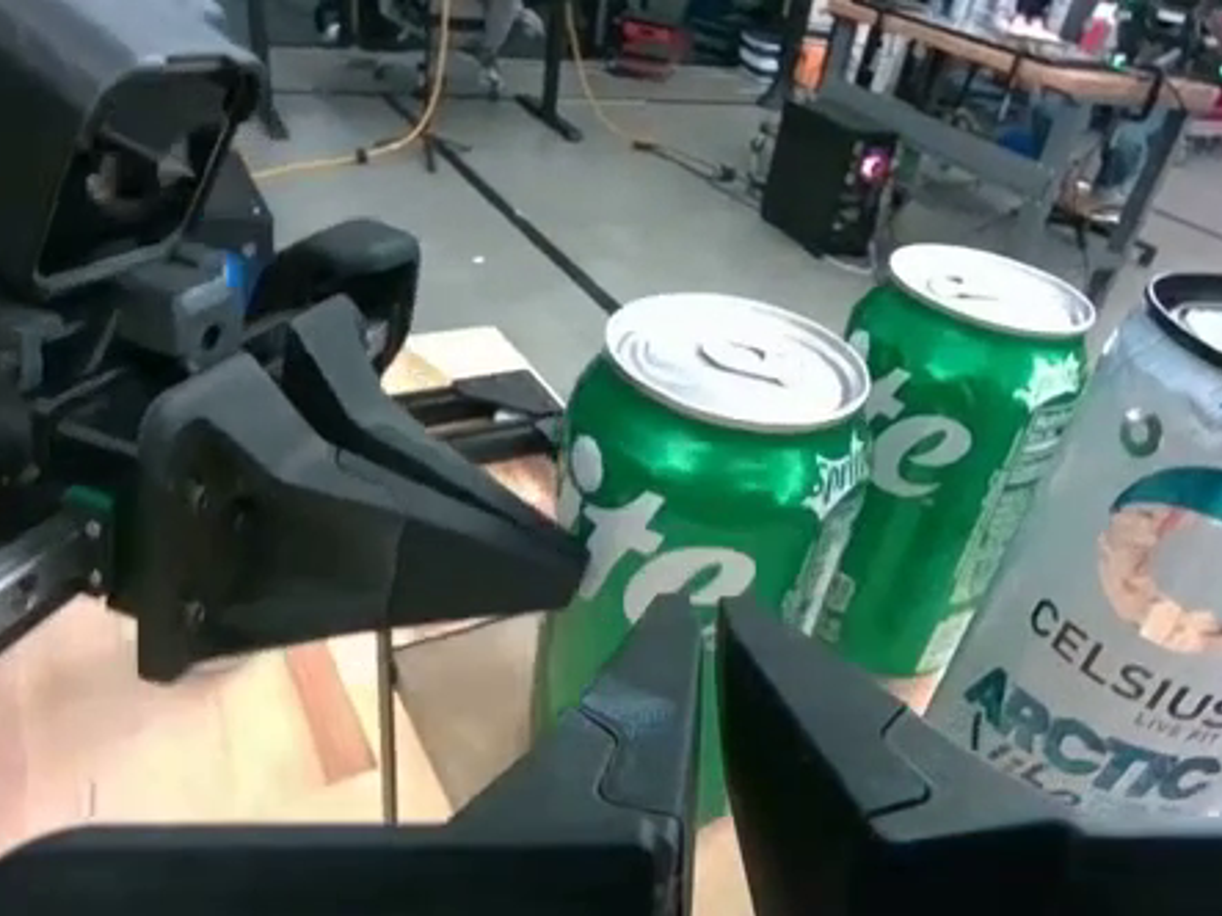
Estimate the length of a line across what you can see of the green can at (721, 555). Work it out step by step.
Actual size ≈ 5.9 cm
Edge pixels: (557, 490), (821, 595)
Apparent size = √((821 - 557)² + (595 - 490)²) = 284 px
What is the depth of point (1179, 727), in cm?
15.2
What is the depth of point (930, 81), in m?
3.36
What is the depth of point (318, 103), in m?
4.03
